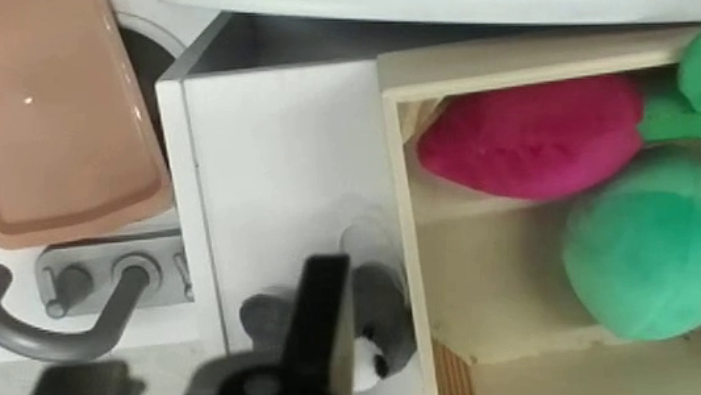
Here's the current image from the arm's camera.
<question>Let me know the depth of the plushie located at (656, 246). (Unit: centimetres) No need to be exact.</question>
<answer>30 cm.</answer>
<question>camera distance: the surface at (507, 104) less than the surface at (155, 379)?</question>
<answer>Yes.</answer>
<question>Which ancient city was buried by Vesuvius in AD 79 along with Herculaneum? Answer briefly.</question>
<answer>Pompeii</answer>
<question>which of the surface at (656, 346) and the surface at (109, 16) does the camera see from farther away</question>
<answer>The surface at (109, 16).</answer>
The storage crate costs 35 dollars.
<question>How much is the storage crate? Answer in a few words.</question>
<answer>35 dollars</answer>
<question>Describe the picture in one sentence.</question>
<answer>A wooden box holding pink and green soft toys sits beside a white surface with a gray plush item, with a brownish-pink tray and a gray faucet-like fixture on the left.</answer>
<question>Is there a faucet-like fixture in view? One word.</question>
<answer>Yes</answer>
